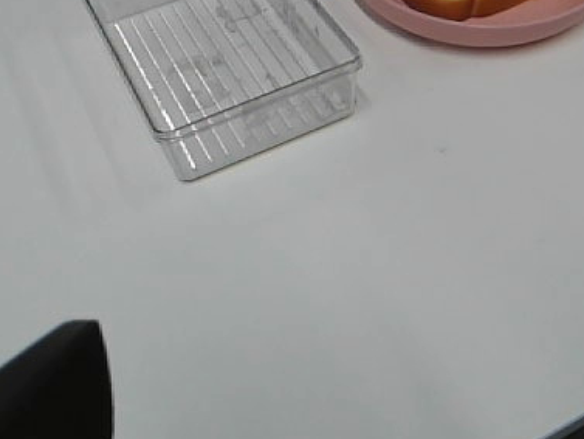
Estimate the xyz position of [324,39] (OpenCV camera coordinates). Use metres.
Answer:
(0.021, -0.118, 0.496)

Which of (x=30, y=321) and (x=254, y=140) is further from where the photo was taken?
(x=254, y=140)

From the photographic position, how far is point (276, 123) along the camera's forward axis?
47.0 centimetres

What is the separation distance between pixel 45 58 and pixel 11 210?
0.135 meters

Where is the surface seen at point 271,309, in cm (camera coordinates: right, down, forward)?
(-1.0, 4.8, 41.3)

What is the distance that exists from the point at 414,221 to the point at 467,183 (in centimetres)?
4.3

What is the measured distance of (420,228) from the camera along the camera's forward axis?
435 millimetres

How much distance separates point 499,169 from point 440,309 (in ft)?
0.344

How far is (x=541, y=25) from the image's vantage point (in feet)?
1.635

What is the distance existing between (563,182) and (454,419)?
0.537ft

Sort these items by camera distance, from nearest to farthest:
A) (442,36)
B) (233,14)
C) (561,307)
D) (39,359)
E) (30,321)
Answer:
(39,359), (561,307), (30,321), (442,36), (233,14)

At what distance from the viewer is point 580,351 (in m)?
0.381

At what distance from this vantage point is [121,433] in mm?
381

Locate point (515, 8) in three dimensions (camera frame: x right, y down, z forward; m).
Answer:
(0.161, -0.153, 0.536)

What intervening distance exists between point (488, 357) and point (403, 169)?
13.0cm

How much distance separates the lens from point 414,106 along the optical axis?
49.5cm

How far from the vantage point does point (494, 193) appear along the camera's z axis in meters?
0.445

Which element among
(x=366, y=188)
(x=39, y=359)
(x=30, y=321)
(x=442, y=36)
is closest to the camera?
(x=39, y=359)

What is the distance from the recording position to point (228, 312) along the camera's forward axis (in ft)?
1.361

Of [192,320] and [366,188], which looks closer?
[192,320]

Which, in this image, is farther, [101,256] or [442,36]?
[442,36]

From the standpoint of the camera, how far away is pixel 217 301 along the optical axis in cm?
42.0

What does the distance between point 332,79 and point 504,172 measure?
0.389ft
